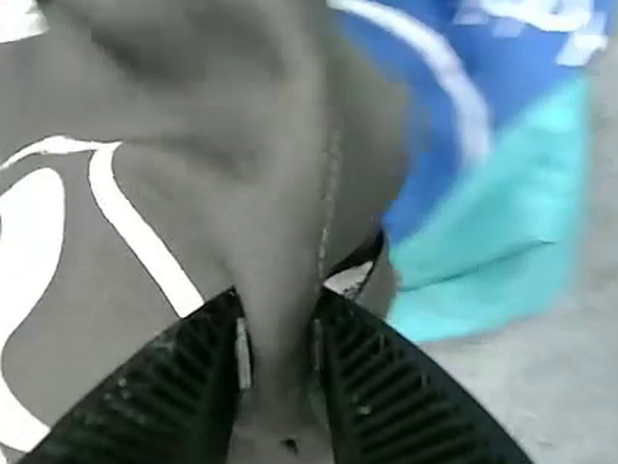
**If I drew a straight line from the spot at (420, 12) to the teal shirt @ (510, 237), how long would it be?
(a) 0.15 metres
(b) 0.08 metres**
(b)

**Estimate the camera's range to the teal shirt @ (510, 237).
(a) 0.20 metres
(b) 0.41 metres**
(a)

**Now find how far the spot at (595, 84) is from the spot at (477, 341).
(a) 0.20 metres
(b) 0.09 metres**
(b)

